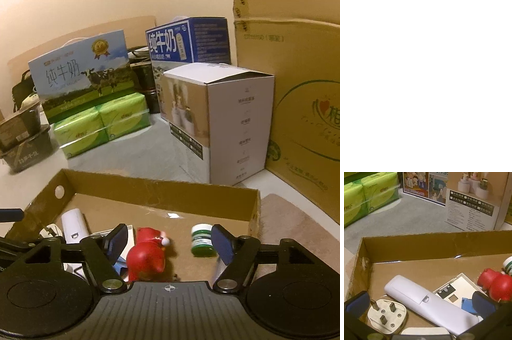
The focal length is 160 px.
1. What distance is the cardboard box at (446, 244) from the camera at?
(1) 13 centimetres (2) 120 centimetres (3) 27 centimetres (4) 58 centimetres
3
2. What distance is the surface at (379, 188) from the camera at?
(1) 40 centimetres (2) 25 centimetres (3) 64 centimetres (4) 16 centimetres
1
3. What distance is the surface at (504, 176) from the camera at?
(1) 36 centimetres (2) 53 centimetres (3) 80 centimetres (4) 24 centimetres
4
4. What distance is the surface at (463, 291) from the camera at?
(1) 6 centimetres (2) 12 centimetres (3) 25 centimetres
3
